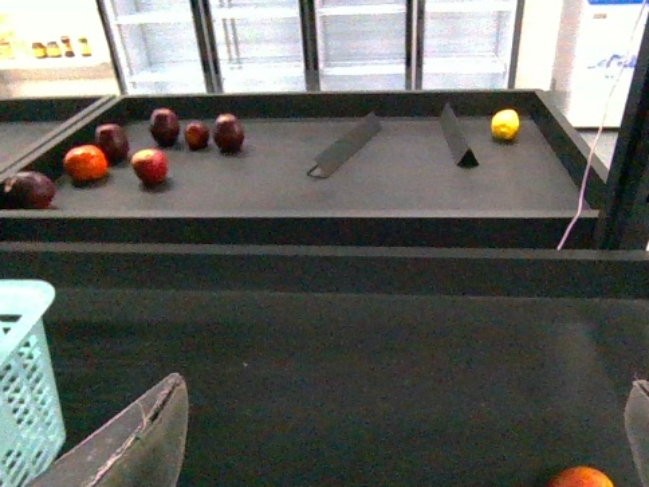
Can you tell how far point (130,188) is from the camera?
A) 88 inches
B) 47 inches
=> B)
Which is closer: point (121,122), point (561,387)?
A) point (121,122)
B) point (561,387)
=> B)
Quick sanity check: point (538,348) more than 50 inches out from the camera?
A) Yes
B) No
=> B)
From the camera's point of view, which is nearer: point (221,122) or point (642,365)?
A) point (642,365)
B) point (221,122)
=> A)
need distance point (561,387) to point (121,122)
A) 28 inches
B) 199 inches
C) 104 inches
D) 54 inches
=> D)
